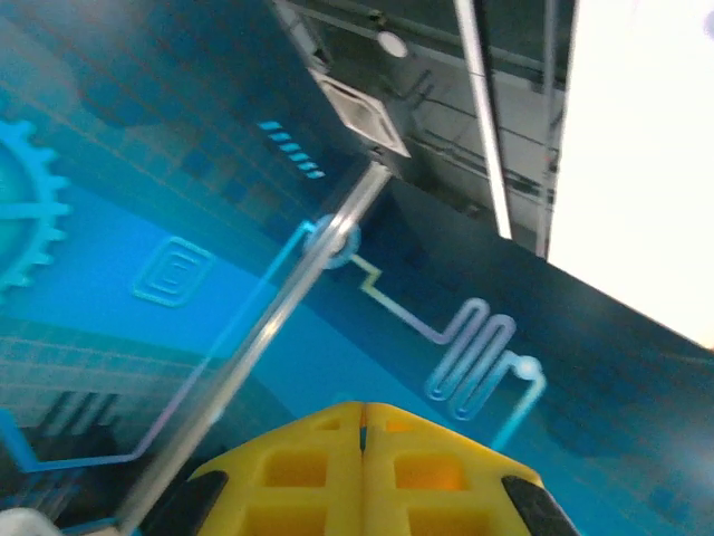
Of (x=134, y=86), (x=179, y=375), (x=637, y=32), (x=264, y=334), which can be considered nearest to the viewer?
(x=134, y=86)

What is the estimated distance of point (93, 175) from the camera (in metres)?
0.533

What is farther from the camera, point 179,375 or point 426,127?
point 426,127

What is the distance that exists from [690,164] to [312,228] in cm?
180.7

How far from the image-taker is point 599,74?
5.774ft

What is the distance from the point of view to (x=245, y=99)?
0.635 metres

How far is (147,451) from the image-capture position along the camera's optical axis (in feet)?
2.932

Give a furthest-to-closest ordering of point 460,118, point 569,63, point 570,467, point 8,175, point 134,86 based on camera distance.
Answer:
point 460,118
point 569,63
point 570,467
point 134,86
point 8,175

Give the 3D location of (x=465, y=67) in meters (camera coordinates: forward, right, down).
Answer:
(2.689, 0.678, -1.243)

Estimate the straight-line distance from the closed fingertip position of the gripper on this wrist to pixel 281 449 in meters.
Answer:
0.027

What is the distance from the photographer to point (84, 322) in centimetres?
62.8

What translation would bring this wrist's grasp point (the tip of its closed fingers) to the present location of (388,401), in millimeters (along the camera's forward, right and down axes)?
(718, 58, 216)

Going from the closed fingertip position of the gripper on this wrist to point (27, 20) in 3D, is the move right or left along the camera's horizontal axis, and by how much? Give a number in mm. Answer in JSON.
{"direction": "left", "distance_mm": 318}

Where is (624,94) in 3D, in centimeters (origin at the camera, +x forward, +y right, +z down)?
(177.4, 110.4, -71.4)

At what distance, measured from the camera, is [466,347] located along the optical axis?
0.785 m

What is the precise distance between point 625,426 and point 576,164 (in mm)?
1946

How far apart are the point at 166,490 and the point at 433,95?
10.500 ft

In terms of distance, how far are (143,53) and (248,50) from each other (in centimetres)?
14.5

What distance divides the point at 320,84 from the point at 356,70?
320.3 cm

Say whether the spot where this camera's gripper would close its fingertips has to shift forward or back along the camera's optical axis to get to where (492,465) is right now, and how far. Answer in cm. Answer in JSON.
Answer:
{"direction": "back", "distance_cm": 2.8}

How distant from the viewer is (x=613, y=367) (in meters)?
0.691

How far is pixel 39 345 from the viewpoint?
1.952ft

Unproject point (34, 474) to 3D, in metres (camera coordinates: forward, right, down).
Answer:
(0.703, -0.528, 0.337)

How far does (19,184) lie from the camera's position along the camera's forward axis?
48.0 centimetres

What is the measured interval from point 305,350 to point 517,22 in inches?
92.14

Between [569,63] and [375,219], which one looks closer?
[375,219]

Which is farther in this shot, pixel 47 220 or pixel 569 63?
pixel 569 63
